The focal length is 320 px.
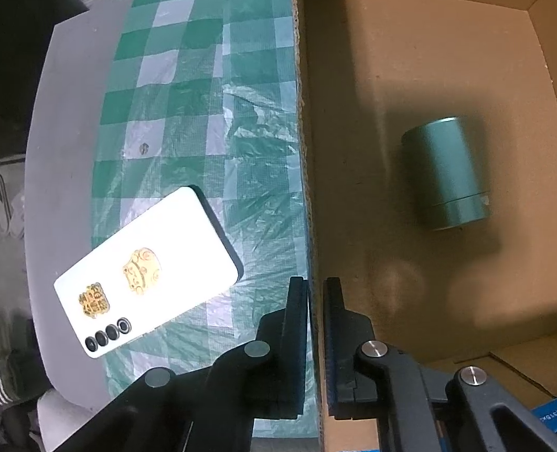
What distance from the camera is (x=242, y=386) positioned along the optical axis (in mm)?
69

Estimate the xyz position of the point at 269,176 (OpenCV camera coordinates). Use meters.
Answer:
(-0.006, -0.033, 0.210)

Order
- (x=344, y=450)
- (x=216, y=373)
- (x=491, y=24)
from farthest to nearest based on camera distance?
(x=491, y=24)
(x=344, y=450)
(x=216, y=373)

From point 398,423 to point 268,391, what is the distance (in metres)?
0.032

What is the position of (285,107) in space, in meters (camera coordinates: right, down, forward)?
(0.004, -0.081, 0.210)

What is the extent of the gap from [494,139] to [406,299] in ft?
0.440

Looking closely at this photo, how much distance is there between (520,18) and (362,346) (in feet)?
1.023

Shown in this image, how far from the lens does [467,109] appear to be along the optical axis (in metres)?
0.193

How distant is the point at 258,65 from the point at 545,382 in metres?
0.286

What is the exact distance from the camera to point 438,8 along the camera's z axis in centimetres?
19.5

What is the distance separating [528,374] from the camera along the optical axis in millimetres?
138

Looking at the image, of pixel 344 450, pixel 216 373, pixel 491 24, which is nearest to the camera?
pixel 216 373

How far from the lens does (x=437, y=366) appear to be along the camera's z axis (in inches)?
7.26

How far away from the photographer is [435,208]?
16.9cm

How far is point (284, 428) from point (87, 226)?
21.8 cm

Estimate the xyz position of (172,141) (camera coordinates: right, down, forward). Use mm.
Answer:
(-78, -60, 219)

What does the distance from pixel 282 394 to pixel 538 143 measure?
0.834 feet

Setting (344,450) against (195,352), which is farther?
(195,352)

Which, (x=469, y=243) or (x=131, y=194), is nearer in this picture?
(x=469, y=243)

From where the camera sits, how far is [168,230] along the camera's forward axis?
8.45 inches

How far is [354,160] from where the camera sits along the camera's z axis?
203mm

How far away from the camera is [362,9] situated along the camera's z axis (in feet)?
0.663

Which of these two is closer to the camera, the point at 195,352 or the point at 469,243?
the point at 469,243
